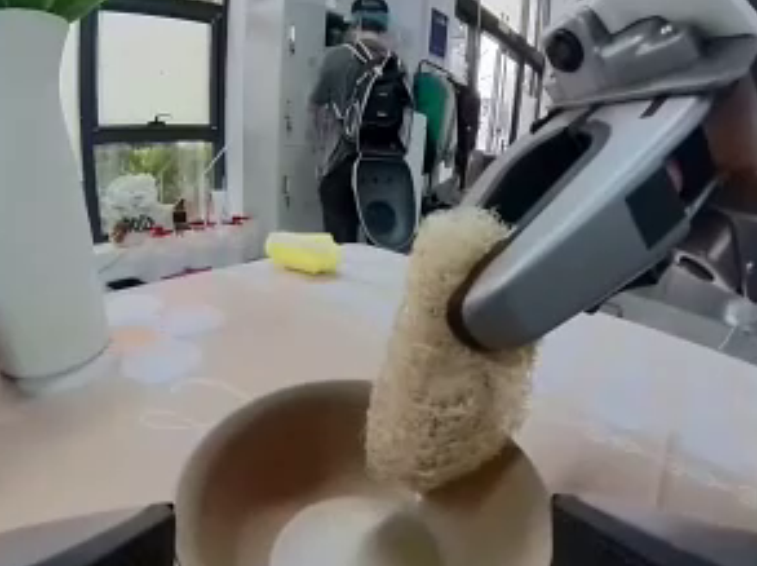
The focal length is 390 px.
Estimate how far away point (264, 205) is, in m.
2.38
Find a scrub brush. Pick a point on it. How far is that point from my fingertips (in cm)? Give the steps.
Where the fingertips would meet: pixel (392, 496), depth ≈ 11.0 cm
Scrub brush: pixel (448, 407), depth ≈ 12.5 cm
Ahead = object depth − fingertip depth = 12.5 − 11.0 = 1.5 cm
Right of the fingertips ≈ 1.9 cm
Down from the fingertips ≈ -2.4 cm
Total distance = √(ahead² + right² + down²) = √(1.5² + 1.9² + (-2.4)²) = 3.4 cm
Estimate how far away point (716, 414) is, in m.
0.23
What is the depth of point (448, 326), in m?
0.12
